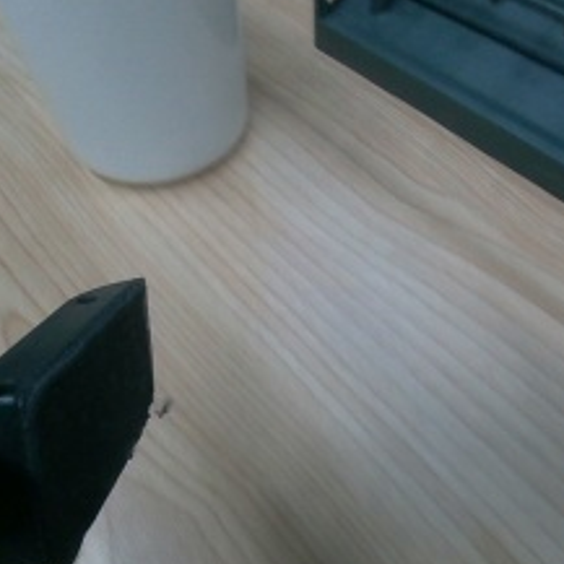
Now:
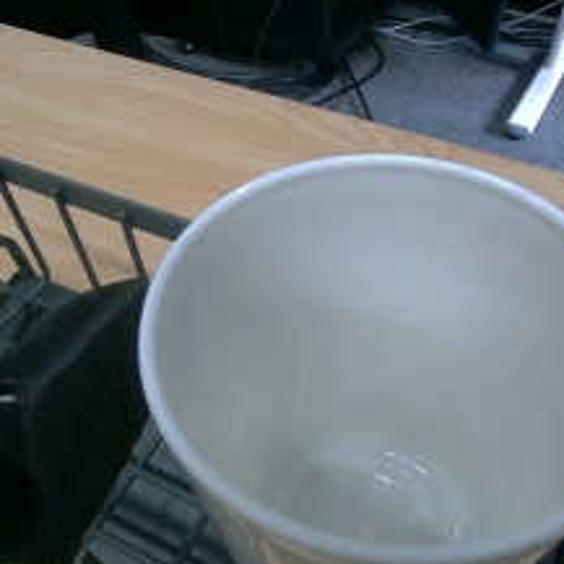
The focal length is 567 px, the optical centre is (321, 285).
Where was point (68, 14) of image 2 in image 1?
out of view
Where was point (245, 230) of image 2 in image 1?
out of view
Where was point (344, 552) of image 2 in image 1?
moved
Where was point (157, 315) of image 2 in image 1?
moved
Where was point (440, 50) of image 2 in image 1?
out of view
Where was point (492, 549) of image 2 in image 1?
moved
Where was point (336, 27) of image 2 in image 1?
out of view
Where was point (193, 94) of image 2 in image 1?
out of view
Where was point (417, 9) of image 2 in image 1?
out of view
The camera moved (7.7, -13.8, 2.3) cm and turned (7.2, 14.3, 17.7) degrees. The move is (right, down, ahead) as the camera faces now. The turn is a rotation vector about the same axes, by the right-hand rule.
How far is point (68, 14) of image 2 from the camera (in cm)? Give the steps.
Match in image 1: out of view, so can't triangulate
Depth ≈ 132.1 cm
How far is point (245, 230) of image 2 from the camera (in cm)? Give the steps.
Match in image 1: out of view, so can't triangulate
Depth ≈ 8.9 cm
